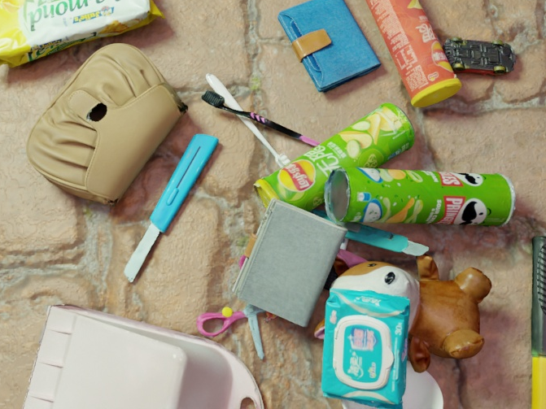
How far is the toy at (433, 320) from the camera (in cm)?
90.6
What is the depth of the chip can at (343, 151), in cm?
98.2
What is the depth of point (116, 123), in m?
0.919
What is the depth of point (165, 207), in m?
0.971
